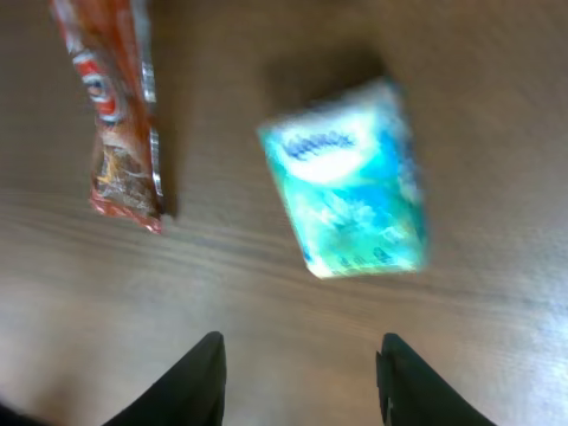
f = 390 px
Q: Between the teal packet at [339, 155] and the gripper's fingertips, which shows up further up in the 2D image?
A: the teal packet at [339, 155]
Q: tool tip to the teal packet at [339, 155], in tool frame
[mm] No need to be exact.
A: 15 to the right, 29 up and 72 forward
